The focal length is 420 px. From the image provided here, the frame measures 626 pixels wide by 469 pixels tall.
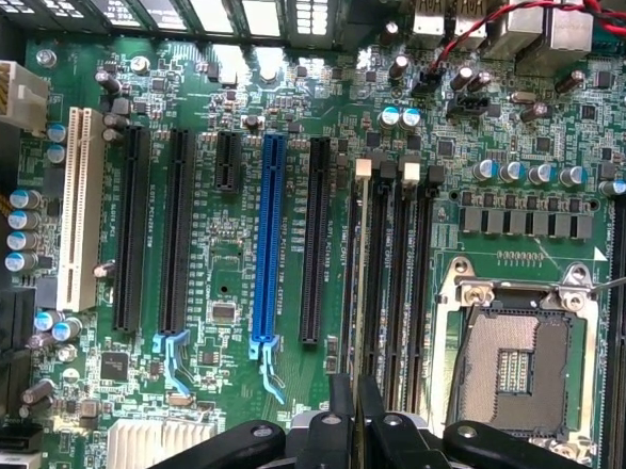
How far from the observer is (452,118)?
7.58 inches

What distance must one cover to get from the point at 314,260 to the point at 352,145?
5.6 cm

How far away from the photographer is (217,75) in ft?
0.63

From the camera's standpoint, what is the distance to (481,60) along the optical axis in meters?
0.19

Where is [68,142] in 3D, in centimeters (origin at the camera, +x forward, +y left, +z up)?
(17.6, 10.2, 3.9)

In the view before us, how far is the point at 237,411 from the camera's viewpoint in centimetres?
19.2

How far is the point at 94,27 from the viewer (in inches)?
7.27

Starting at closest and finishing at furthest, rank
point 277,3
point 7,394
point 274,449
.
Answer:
point 274,449 < point 277,3 < point 7,394

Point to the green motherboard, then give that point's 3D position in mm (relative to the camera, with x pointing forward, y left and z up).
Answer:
(225,290), at (192, 40, -25)

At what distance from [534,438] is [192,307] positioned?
169 mm

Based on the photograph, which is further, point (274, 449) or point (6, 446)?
point (6, 446)

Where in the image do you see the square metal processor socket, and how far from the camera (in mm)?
(513,366), 191 mm

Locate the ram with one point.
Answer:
[360,290]

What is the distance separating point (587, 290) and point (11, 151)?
0.27 m

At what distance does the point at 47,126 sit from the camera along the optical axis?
7.46 inches

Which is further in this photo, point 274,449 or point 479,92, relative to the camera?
point 479,92

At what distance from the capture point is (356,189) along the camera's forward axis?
19.0 centimetres

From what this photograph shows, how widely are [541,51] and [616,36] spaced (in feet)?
0.15

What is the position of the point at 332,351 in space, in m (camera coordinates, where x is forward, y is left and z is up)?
(0.192, -0.009, -0.053)

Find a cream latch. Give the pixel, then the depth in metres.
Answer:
(363, 167), 0.174 metres

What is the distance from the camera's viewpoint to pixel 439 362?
0.629 ft
